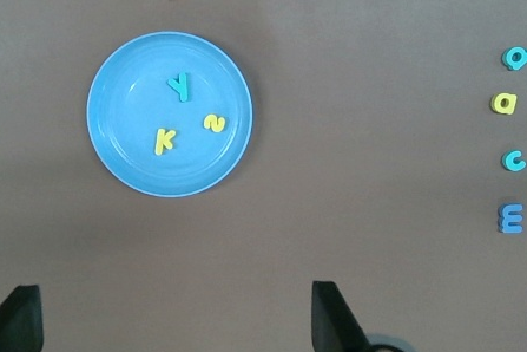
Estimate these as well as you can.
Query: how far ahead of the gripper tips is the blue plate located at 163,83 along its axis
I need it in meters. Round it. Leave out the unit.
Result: 0.40
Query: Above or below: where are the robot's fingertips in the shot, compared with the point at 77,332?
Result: above
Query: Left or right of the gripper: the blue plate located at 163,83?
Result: left
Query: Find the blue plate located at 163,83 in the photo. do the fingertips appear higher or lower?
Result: lower
